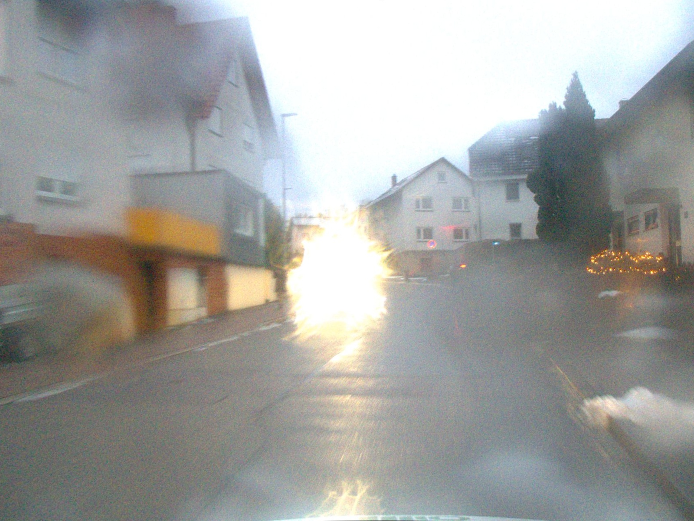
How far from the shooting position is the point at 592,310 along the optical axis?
16.7 m

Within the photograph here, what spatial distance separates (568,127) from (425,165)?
150 feet

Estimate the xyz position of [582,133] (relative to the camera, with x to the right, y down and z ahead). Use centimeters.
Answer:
(863, -443, 2528)

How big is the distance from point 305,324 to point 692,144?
498 inches

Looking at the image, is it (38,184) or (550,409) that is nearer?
(550,409)

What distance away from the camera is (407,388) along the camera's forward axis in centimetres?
851

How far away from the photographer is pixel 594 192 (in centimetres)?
2528

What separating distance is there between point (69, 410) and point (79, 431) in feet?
3.49

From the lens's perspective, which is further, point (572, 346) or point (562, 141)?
point (562, 141)

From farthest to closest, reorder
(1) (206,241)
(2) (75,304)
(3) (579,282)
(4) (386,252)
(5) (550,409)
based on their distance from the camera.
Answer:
(4) (386,252)
(3) (579,282)
(1) (206,241)
(2) (75,304)
(5) (550,409)

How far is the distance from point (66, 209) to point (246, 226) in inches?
354

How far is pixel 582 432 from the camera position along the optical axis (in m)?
6.24

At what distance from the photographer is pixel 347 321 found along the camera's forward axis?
61.5ft

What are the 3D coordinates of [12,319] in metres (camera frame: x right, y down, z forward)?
(-5.35, 0.90, 11.47)

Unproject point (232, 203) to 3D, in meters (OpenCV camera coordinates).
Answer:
(-3.87, -1.83, 23.87)

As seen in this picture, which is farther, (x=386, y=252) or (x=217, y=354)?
(x=386, y=252)

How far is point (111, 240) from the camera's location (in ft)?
61.7

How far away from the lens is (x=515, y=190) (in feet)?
155

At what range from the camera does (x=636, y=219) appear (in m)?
26.1

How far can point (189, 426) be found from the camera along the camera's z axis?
270 inches

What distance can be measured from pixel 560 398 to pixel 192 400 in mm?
4172

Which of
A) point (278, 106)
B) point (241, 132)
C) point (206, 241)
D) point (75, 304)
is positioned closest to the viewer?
point (75, 304)

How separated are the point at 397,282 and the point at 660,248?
103 feet
